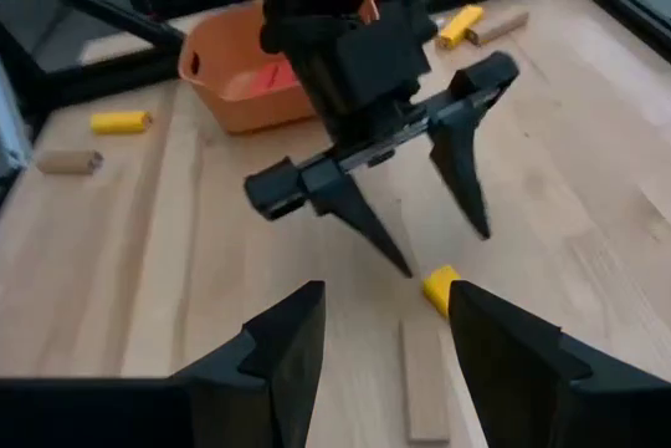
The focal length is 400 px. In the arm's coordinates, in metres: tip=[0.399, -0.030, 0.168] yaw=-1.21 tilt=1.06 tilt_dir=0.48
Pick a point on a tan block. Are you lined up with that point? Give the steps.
Tan block: at (424, 397)
Where the gripper would land if lowered straight down: (430, 435)
Offset right in the image ≈ -0.001 m
Offset up in the image ≈ 0.020 m
Image right, in the arm's axes = (cos(yaw), sin(yaw)) = (cos(-1.21), sin(-1.21)) = (0.353, -0.936)
Image up, in the arm's axes = (-sin(yaw), cos(yaw)) = (0.936, 0.353)
Move = offset right × image right + offset up × image up = -0.001 × (0.353, -0.936) + 0.020 × (0.936, 0.353) = (0.018, 0.008) m
Goal = tip + move = (0.399, -0.030) + (0.018, 0.008) = (0.417, -0.022) m
Length of the move = √(0.018² + 0.008²) = 0.01970 m
Lined up (within 0.02 m)? 0.01970 < 0.02, so yes
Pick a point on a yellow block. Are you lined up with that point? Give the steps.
Yellow block: at (440, 284)
Where the gripper would land if lowered straight down: (430, 435)
Offset right in the image ≈ 0.018 m
Offset up in the image ≈ 0.094 m
Image right, in the arm's axes = (cos(yaw), sin(yaw)) = (cos(-1.21), sin(-1.21)) = (0.353, -0.936)
Image up, in the arm's axes = (-sin(yaw), cos(yaw)) = (0.936, 0.353)
Move = offset right × image right + offset up × image up = 0.018 × (0.353, -0.936) + 0.094 × (0.936, 0.353) = (0.094, 0.016) m
Goal = tip + move = (0.399, -0.030) + (0.094, 0.016) = (0.493, -0.014) m
Length of the move = √(0.094² + 0.016²) = 0.095 m
Lined up (within 0.02 m)? 0.095 ≥ 0.02, so no
